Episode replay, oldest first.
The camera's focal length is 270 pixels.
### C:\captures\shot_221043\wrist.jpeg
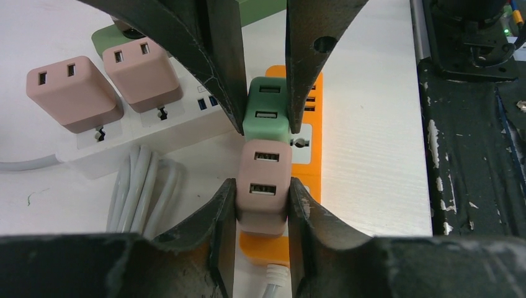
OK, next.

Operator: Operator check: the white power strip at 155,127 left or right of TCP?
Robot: Left.
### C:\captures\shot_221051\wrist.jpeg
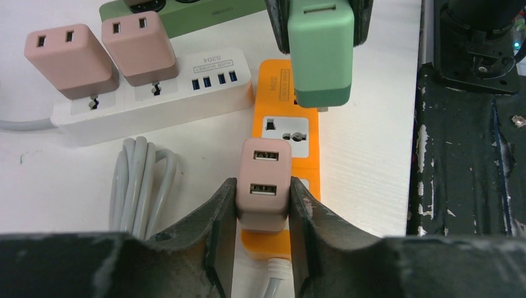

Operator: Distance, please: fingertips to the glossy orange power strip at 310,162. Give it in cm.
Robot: 5 centimetres.
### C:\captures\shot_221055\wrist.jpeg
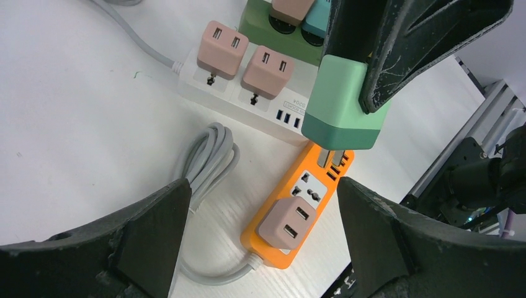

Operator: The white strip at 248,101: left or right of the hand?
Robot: Left.
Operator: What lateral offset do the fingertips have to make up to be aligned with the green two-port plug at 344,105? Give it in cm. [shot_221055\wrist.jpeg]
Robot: Right by 4 centimetres.
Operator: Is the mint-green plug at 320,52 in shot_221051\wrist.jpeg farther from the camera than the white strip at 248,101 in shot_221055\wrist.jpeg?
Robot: No.
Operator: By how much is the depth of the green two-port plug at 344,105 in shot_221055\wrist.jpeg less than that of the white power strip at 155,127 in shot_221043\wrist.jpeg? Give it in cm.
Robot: 8 centimetres.
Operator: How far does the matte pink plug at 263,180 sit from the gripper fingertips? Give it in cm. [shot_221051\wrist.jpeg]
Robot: 2 centimetres.
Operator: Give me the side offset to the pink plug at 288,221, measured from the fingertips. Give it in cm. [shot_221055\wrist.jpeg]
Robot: Right by 2 centimetres.
